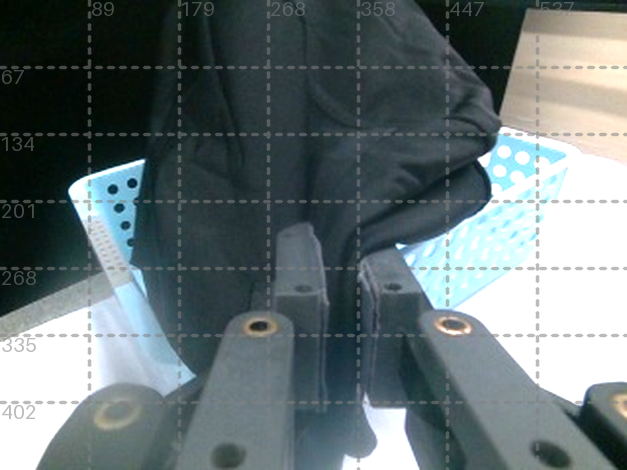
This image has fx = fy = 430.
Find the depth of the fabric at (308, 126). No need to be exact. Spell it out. fourteen centimetres
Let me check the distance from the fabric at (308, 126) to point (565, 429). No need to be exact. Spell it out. eleven centimetres
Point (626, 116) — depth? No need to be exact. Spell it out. one hundred twenty-seven centimetres
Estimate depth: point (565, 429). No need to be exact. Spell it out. five centimetres
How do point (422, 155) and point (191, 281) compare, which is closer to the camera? point (422, 155)
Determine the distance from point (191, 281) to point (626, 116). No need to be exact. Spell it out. one hundred fifty-two centimetres
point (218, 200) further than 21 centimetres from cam nope
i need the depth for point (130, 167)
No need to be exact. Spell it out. thirty-two centimetres
